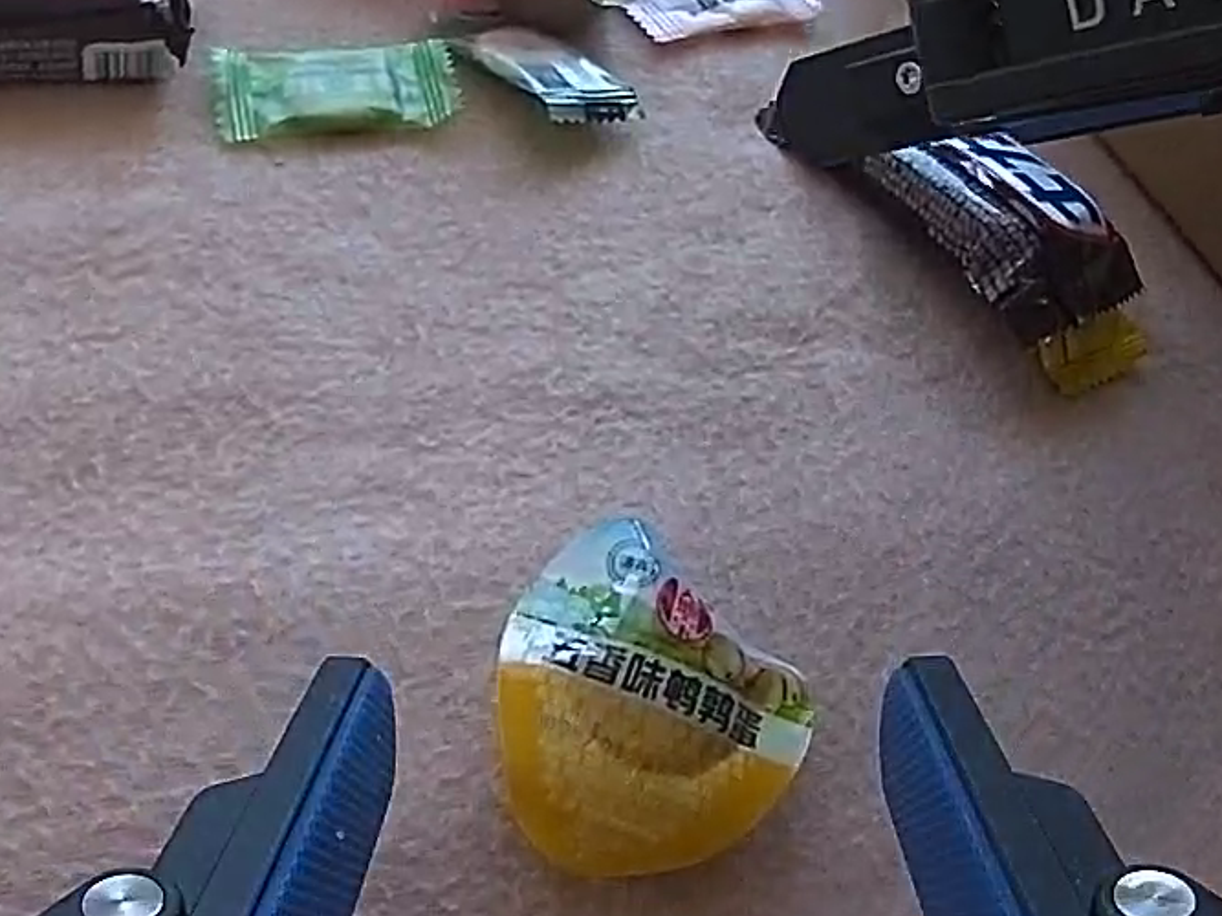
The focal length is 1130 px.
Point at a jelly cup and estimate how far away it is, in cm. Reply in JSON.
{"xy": [653, 752], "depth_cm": 13.0}
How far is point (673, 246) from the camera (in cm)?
20.8
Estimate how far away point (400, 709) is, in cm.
14.0
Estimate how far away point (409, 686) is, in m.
0.143
